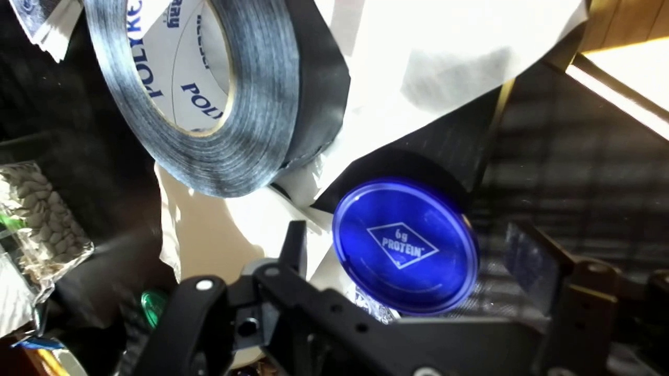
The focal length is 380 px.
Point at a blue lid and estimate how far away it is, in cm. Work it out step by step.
Pixel: (405, 241)
Opposite edges: (345, 196), (466, 297)
Size in the image = √((466 − 345)² + (297 − 196)²) = 158 px
Physical size ≈ 9.0 cm
Distance = focal length × physical size / size in the image = 380 × 9.0 / 158 = 21.6 cm
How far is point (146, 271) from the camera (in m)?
0.452
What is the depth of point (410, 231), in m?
0.220
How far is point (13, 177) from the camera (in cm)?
47.4
